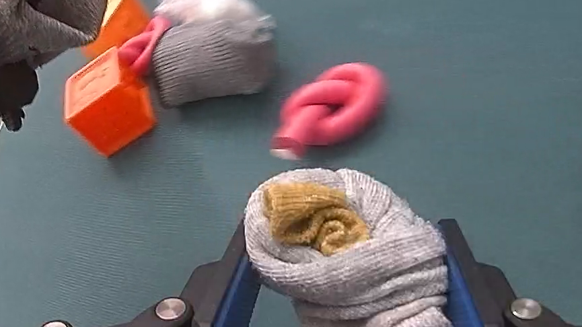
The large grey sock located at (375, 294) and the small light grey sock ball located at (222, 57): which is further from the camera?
The small light grey sock ball.
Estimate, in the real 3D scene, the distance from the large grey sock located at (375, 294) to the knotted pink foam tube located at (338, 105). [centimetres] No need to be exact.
18 centimetres.
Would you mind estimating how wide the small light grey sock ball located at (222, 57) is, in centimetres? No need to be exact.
5 centimetres.
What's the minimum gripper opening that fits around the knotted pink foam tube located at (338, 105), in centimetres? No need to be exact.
4 centimetres.
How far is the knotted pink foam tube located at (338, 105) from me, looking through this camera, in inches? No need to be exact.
10 inches.
